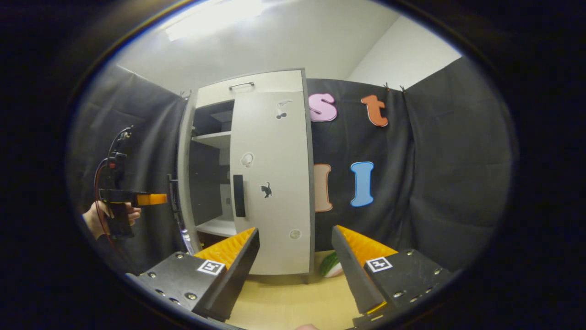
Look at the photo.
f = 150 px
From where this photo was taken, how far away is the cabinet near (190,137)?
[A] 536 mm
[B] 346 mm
A
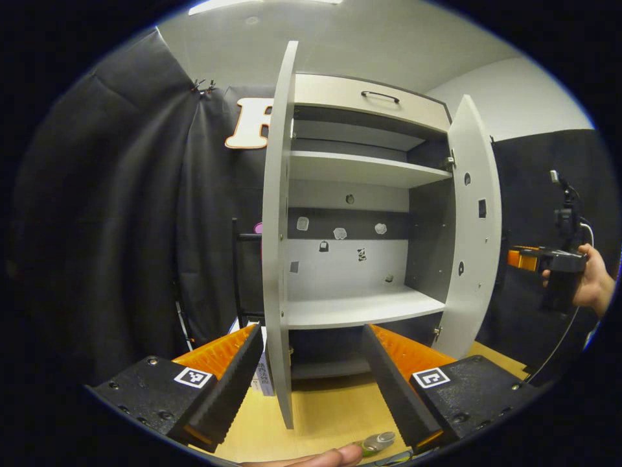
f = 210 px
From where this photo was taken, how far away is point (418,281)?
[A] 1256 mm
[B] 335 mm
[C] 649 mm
C
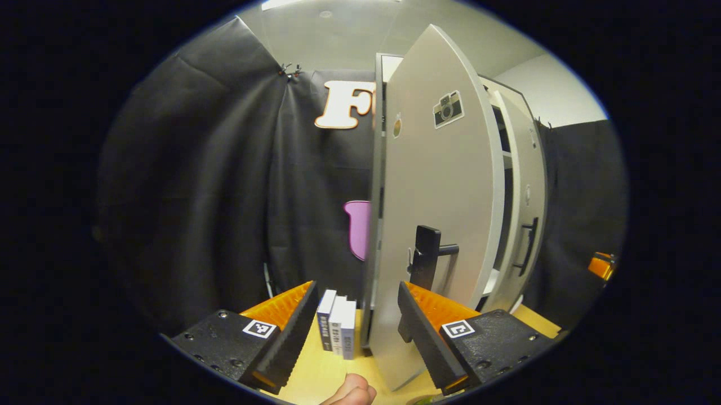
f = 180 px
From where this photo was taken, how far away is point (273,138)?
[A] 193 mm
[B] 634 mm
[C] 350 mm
B
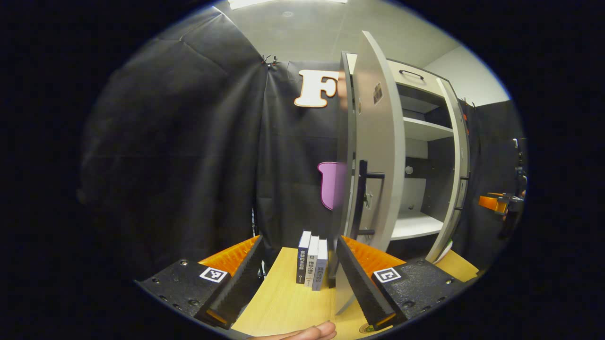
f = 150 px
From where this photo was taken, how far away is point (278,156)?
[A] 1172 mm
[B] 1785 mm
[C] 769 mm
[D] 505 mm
C
